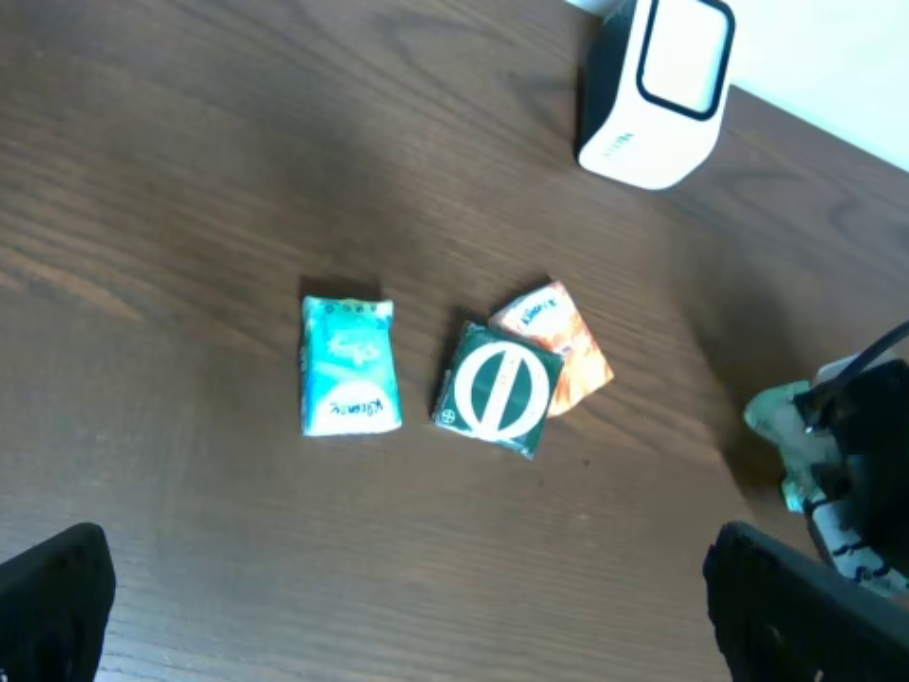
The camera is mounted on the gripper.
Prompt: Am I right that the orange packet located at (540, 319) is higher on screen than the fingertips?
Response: yes

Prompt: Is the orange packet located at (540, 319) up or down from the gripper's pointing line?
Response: down

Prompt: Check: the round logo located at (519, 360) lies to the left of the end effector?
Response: no

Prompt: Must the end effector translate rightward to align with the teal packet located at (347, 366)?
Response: no

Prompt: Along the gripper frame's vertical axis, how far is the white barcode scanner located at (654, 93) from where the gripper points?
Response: 0.041m up

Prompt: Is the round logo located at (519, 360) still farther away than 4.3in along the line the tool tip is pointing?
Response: yes

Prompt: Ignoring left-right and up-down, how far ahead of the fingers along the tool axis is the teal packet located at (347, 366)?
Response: about 0.221m

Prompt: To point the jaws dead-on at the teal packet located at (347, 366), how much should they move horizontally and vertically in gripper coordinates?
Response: 0.031m left; 0.085m down

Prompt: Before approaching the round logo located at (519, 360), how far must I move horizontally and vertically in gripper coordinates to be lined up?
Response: 0.067m right; 0.096m down

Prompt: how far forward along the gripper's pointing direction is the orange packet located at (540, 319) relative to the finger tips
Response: about 0.285m

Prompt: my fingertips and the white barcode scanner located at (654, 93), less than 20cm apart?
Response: no

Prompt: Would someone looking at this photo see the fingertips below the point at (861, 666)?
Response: no

